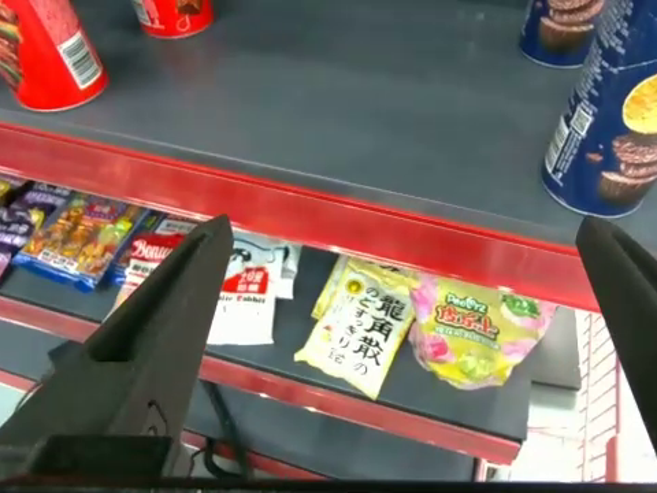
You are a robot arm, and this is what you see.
camera depth of the surface at (x=268, y=449):
0.98m
the surface at (x=75, y=100) camera distance:
0.36m
viewer distance to the surface at (x=267, y=415):
1.01m
the surface at (x=21, y=112) z distance from camera:
0.36m
estimated depth of the surface at (x=119, y=410):
0.07m
viewer distance to the surface at (x=604, y=73):
0.21m
the surface at (x=164, y=173) depth estimate:
0.33m
